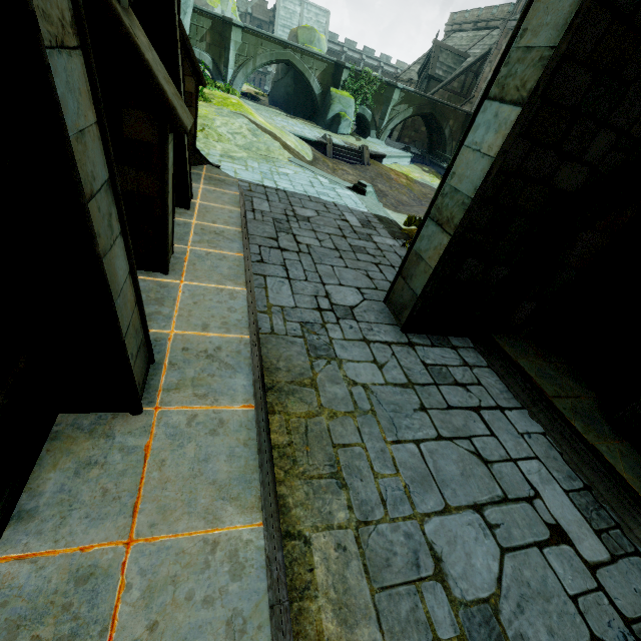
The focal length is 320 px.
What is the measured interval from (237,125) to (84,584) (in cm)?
1671

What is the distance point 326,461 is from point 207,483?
1283mm

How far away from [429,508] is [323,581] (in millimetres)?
1360

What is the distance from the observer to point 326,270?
7012 millimetres

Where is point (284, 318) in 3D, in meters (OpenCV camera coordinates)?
(-0.58, -0.02, 5.23)

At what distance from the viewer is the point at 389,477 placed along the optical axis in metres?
3.52

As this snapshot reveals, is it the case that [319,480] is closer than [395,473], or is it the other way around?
[319,480]

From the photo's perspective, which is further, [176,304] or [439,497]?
[176,304]

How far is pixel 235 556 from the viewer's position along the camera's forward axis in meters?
2.35

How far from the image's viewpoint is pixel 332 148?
22.8 metres

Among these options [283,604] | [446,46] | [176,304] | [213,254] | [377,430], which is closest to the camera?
[283,604]

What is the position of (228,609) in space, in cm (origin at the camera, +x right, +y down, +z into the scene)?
(-61, 191, 212)

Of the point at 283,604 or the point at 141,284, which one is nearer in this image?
the point at 283,604

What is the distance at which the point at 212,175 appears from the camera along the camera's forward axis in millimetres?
8945

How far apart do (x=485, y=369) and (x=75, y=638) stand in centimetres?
592

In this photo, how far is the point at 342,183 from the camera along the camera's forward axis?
44.7ft

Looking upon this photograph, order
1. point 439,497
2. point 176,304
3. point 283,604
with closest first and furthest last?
point 283,604 → point 439,497 → point 176,304

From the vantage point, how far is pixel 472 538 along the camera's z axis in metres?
3.25

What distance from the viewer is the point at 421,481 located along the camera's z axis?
3.60 m

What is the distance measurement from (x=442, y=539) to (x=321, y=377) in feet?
7.29

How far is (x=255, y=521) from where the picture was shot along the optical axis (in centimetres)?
256

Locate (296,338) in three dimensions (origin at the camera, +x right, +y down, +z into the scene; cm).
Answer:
(-36, 27, 496)

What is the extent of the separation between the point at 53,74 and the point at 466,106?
4430 centimetres
